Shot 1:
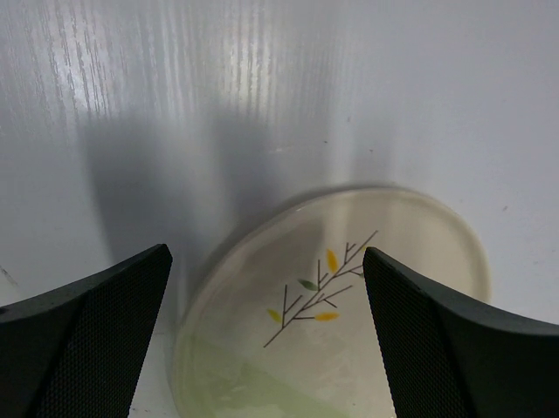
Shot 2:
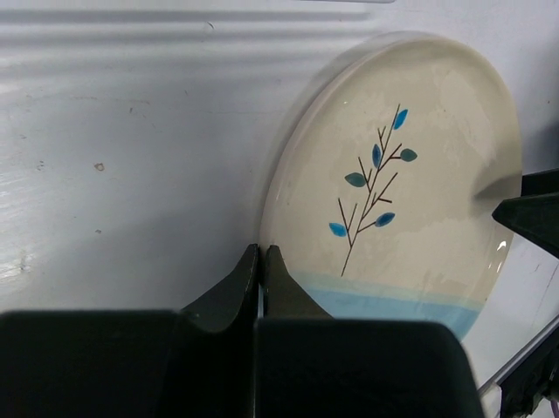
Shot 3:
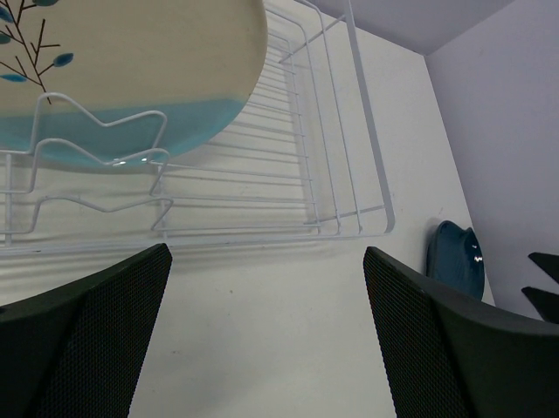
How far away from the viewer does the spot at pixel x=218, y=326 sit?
0.33m.
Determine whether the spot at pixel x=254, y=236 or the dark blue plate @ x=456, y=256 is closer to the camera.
It looks like the spot at pixel x=254, y=236 is nearer.
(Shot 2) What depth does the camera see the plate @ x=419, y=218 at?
0.20m, roughly.
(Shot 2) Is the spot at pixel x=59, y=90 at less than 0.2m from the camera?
yes
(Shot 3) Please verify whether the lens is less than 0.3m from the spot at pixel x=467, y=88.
no
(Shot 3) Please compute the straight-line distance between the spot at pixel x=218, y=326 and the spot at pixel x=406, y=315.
Approximately 0.27m.
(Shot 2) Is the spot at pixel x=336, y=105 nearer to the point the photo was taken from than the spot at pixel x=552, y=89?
yes
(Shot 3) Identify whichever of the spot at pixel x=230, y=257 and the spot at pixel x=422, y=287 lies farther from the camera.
The spot at pixel x=230, y=257 is the more distant one.
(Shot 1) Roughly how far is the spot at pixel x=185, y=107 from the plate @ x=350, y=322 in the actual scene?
Somewhere around 0.16m.
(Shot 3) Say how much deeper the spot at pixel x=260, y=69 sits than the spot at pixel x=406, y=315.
Around 0.16m deeper.
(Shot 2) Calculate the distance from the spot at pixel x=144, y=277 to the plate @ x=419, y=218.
I'd say 0.15m.
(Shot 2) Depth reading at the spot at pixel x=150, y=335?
Somewhere near 0.03m.
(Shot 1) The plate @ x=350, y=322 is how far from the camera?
Looks like 0.21m.
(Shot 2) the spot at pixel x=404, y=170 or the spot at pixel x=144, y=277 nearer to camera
Pretty sure it's the spot at pixel x=144, y=277.
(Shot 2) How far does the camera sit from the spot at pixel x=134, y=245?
The spot at pixel x=134, y=245 sits about 0.13m away.
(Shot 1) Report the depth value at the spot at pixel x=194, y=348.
0.19m.
